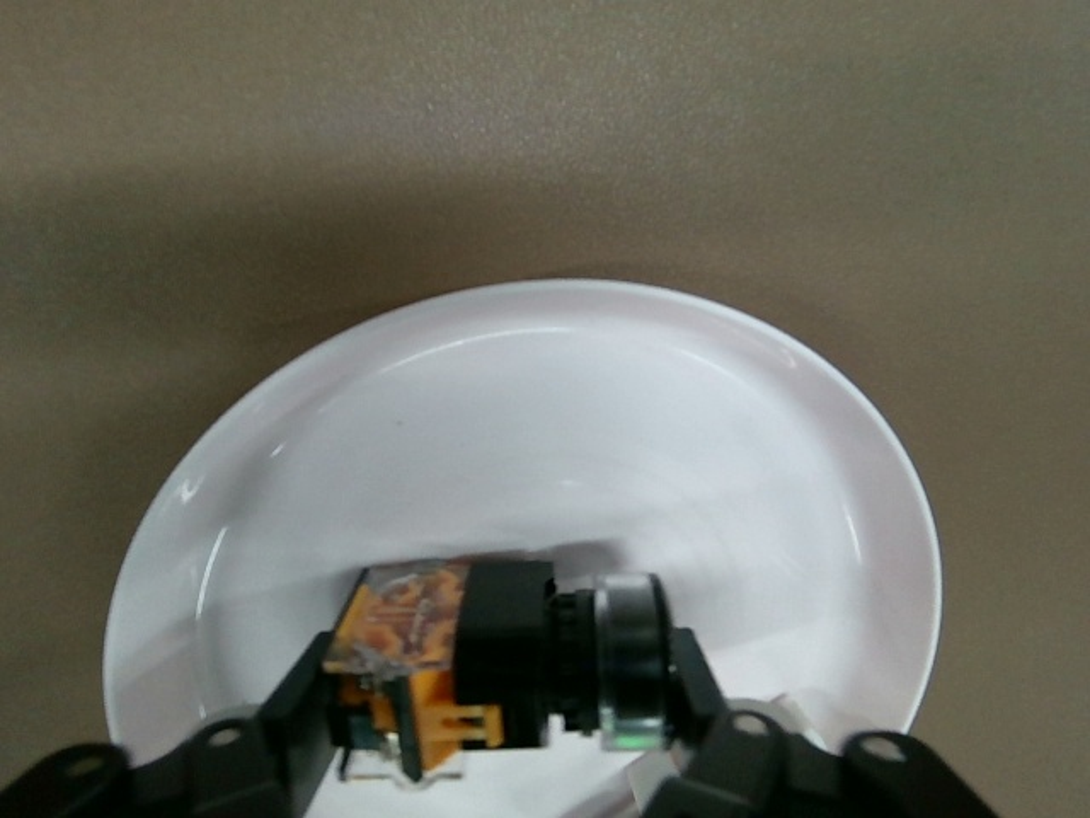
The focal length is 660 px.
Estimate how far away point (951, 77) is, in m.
0.135
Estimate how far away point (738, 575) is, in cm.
16.3
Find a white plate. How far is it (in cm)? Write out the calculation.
Position in the image: (607, 425)
Edge pixels: (139, 526), (926, 507)
Apparent size = sqrt((926 - 139)^2 + (526 - 507)^2) = 787 px
True size ≈ 16.3 cm
Depth = focal length * true size / apparent size = 660 * 16.3 / 787 = 13.7 cm
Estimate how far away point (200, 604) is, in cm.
14.1
